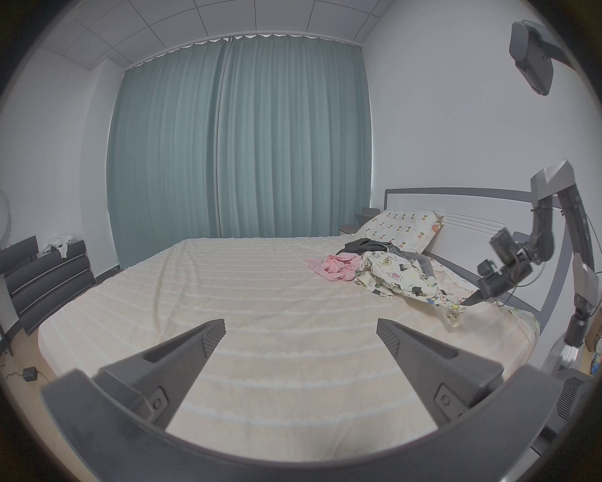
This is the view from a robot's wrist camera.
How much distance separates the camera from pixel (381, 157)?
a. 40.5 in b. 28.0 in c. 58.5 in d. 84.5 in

c

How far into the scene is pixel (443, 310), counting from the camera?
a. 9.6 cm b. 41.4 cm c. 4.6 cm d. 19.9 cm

b

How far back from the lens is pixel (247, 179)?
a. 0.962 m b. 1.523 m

b

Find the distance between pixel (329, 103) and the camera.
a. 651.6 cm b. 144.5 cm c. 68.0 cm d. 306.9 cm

b

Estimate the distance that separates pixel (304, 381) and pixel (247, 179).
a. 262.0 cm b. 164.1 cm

b

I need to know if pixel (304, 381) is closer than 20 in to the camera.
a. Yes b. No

a

